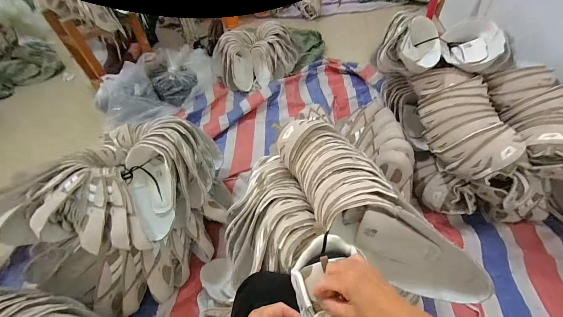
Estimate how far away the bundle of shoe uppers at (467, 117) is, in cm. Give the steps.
Edges: (430, 70), (488, 175)
Actual span ≈ 33.3 cm
Span in the image = √((488 - 430)² + (175 - 70)²) = 120 px
Focal length ≈ 250 px
Distance = focal length · actual span / span in the image = 250 · 33.3 / 120 = 69.4 cm
